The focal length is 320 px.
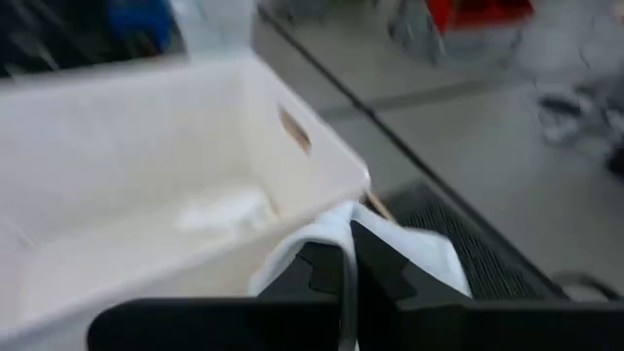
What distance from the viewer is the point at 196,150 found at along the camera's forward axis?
46.1 centimetres

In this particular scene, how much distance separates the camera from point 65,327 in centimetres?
17.7

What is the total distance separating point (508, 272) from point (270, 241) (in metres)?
0.61

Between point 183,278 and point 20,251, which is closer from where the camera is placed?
point 183,278

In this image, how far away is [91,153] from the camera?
39.4 cm

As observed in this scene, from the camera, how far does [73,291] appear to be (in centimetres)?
38.7

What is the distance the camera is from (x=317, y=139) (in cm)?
33.7

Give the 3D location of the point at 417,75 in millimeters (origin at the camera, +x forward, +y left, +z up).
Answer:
(2694, -891, 876)

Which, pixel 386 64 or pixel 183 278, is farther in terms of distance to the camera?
pixel 386 64

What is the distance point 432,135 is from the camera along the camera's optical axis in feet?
6.80

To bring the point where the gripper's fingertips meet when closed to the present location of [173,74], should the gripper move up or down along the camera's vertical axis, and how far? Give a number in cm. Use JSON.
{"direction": "up", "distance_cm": 14.8}

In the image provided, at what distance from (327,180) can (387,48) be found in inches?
121.90

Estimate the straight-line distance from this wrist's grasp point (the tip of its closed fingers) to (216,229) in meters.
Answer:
0.37

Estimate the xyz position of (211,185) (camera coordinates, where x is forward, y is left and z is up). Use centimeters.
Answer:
(51.0, 16.7, -1.3)

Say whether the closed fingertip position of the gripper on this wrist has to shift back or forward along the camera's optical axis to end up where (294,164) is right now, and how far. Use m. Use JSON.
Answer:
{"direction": "forward", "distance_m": 0.288}

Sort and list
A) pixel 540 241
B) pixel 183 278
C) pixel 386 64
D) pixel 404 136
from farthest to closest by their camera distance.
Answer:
pixel 386 64 → pixel 404 136 → pixel 540 241 → pixel 183 278

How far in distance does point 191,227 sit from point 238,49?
164.0cm

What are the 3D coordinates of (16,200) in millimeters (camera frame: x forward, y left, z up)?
(383, 366, -28)

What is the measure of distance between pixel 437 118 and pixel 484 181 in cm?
62.9

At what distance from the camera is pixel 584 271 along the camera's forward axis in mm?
1396

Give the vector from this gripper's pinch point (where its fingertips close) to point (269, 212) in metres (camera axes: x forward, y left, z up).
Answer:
(0.349, 0.075, -0.032)

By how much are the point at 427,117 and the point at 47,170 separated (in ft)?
7.21

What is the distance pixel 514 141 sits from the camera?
2.10 meters

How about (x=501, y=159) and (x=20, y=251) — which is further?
(x=501, y=159)

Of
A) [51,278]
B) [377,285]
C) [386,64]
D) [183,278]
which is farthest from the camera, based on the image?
[386,64]

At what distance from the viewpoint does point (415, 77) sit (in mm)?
2661

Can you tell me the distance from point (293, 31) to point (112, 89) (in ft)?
10.30
